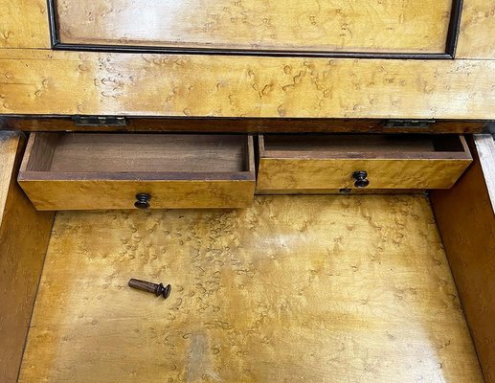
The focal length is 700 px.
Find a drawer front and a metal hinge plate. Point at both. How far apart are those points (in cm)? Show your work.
Drawer front: pixel (134, 188), depth: about 71.3 cm
Metal hinge plate: pixel (100, 121), depth: about 69.5 cm
Difference across the image: about 7.3 cm
Depth difference = 71.3 - 69.5 = 1.8 cm
Straight-line distance = sqrt(difference across the image^2 + depth difference^2) = sqrt(7.3^2 + 1.8^2) = 7.5 cm
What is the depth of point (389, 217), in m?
0.82
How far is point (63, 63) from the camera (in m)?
0.68
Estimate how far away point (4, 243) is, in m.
0.68
